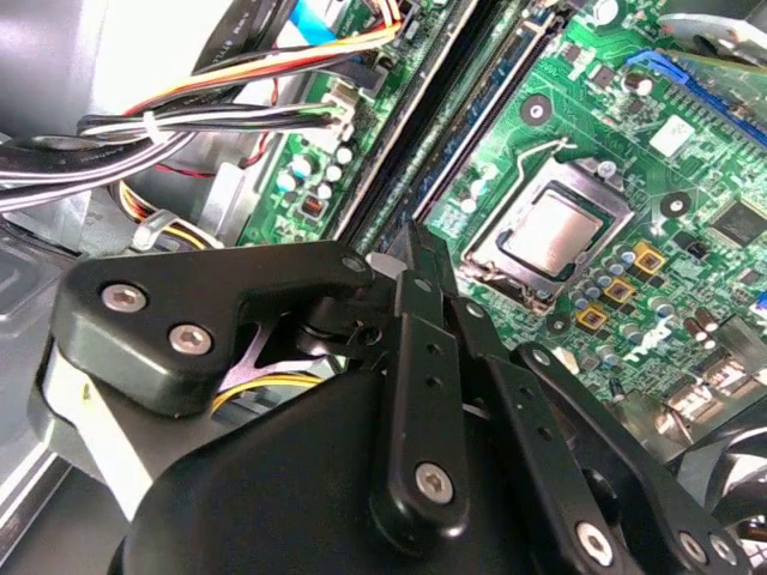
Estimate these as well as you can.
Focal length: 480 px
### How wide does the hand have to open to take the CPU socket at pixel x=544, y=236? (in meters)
It's about 0.066 m across.

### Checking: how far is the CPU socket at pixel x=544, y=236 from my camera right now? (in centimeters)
Looks like 20.6 cm.

